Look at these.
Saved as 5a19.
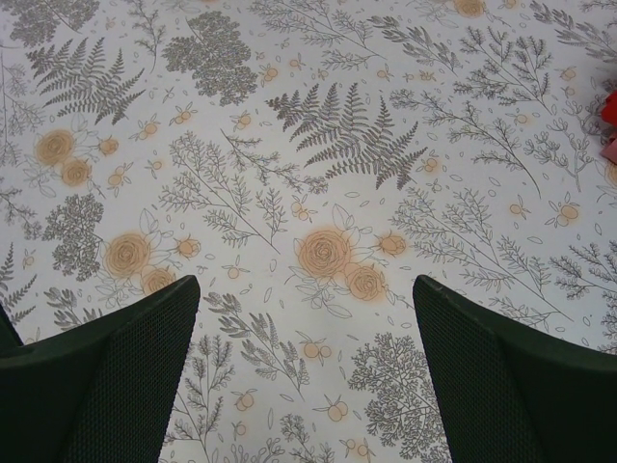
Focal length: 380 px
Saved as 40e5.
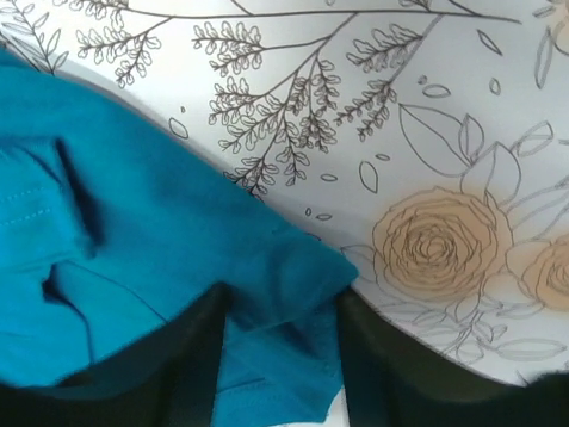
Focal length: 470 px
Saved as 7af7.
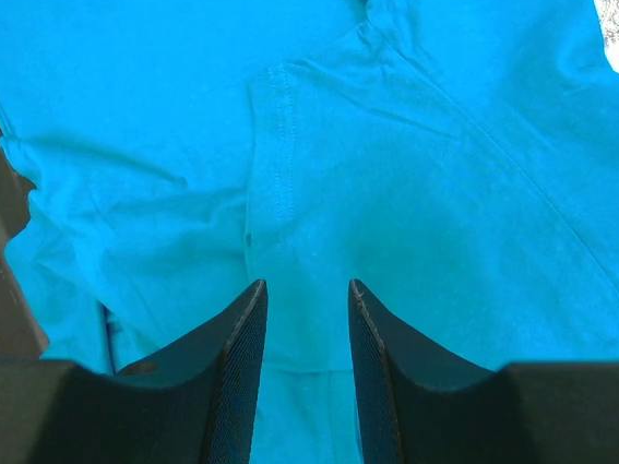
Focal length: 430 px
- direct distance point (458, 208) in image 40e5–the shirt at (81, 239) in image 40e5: 11 centimeters
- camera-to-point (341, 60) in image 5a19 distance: 38 centimeters
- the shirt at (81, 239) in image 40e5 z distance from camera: 14 centimeters
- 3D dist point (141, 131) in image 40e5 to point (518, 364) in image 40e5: 14 centimeters
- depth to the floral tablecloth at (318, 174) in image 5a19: 34 centimeters
